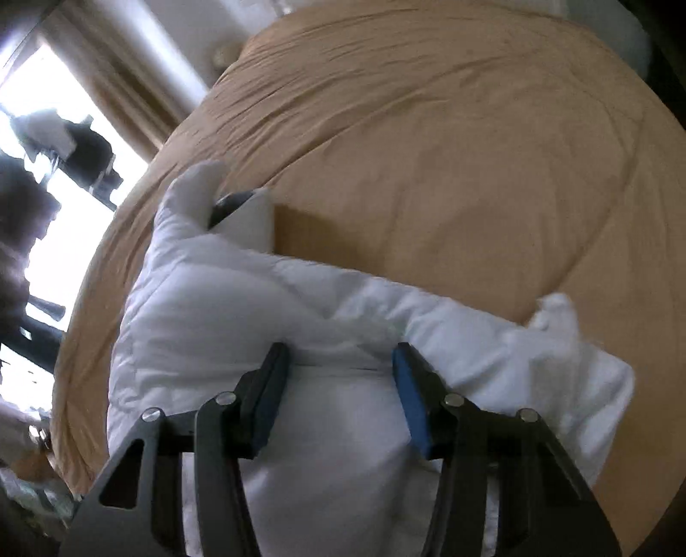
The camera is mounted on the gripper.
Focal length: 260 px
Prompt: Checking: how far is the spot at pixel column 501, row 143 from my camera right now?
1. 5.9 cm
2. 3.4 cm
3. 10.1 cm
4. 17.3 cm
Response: 4.

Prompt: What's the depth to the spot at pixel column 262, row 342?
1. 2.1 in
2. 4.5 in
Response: 2.

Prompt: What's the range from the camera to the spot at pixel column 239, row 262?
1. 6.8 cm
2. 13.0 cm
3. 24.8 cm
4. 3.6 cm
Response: 2.

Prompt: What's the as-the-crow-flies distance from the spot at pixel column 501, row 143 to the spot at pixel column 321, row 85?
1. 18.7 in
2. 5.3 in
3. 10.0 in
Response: 3.

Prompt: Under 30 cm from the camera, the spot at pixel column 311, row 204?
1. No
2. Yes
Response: 2.

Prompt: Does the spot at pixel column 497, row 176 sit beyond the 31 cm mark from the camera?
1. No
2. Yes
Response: 1.

